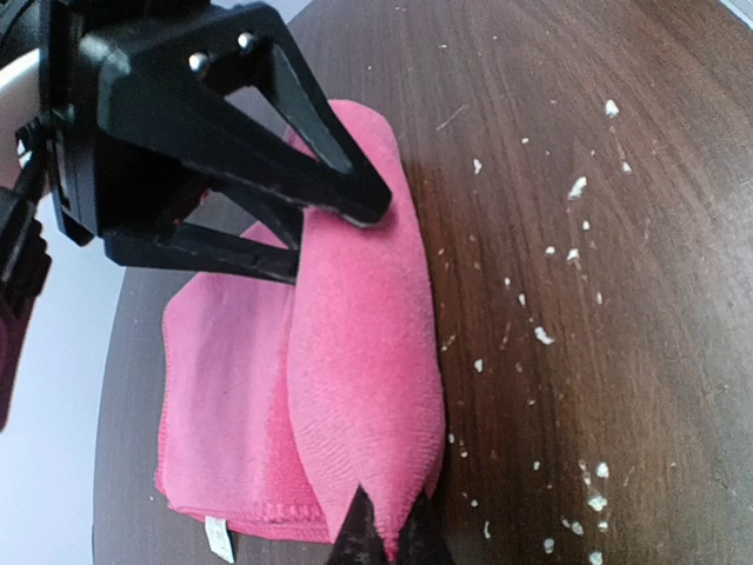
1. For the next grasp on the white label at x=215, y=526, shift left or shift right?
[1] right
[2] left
2
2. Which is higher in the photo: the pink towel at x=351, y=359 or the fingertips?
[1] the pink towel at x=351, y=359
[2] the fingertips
1
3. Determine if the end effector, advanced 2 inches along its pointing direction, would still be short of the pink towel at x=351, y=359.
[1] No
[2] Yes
1
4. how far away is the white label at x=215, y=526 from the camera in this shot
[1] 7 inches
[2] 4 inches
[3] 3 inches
1
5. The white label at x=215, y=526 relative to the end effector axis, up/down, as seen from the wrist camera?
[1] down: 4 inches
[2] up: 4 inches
1
